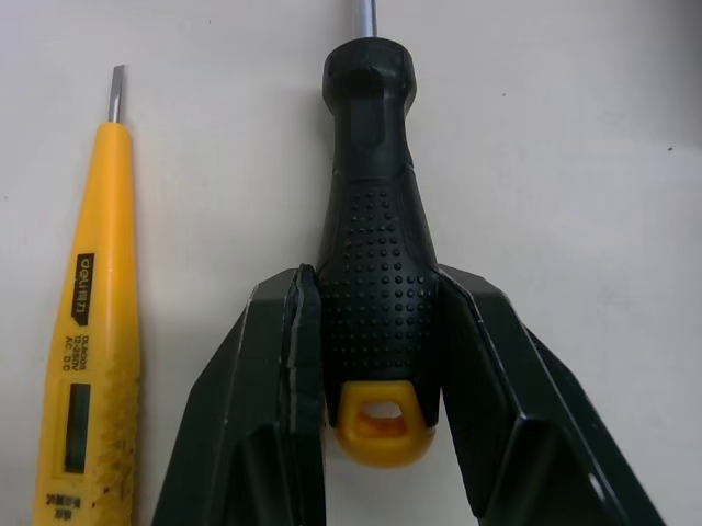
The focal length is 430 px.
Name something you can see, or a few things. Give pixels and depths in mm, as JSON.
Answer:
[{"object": "yellow tester pen", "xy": [93, 319], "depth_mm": 103}, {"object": "black-handled screwdriver", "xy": [373, 219], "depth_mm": 85}]

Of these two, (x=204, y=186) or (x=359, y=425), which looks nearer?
(x=359, y=425)

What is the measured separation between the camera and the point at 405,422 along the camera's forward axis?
0.263 feet

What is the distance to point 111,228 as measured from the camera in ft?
0.365

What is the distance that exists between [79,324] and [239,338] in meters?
0.060

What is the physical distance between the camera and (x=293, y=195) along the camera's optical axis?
4.46 inches

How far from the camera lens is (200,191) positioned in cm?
11.6

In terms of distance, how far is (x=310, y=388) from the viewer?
61mm

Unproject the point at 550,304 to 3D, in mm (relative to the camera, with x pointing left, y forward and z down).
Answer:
(-50, 107, 10)

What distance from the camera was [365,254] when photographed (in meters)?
0.083

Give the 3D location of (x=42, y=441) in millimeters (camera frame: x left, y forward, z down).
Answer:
(71, 97, 41)

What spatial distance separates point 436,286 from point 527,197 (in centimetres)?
4.8

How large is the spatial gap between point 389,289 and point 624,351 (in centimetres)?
6.7

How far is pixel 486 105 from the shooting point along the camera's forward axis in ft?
0.380

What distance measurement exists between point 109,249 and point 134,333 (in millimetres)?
23

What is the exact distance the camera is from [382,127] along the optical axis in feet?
0.308

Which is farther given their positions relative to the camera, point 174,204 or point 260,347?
point 174,204
